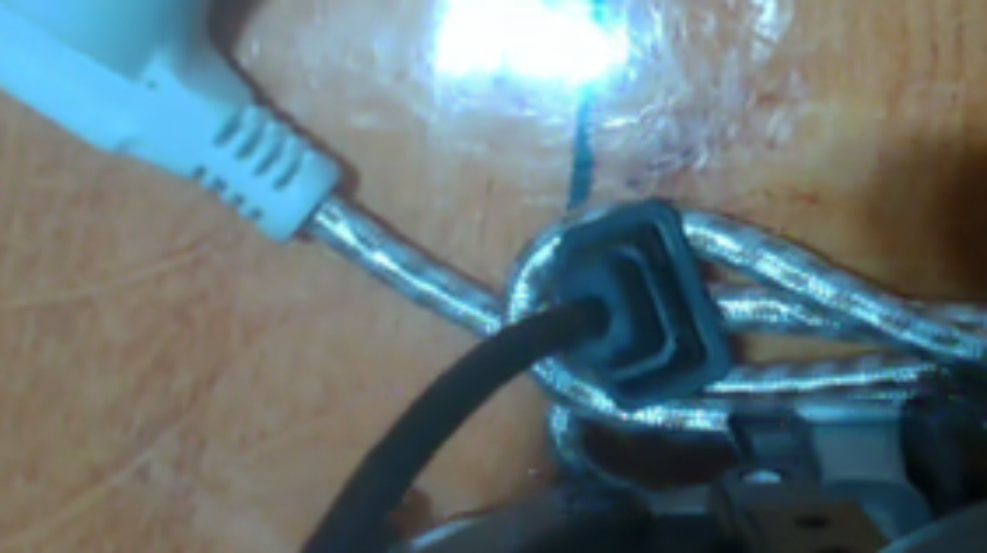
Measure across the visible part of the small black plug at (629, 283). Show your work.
Physical span ≈ 2.6 cm
Edge pixels: (607, 216), (667, 395)
Apparent span = √((667 - 607)² + (395 - 216)²) = 189 px
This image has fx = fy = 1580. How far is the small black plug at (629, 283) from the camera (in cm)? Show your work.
Distance from the camera = focal length · physical span / apparent span = 1580 · 2.6 / 189 = 21.7 cm
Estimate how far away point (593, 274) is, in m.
0.209
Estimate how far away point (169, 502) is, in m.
0.250
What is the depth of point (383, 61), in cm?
24.8
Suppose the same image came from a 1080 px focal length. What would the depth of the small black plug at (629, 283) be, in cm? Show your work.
Distance from the camera = focal length · physical span / apparent span = 1080 · 2.6 / 189 = 14.9 cm
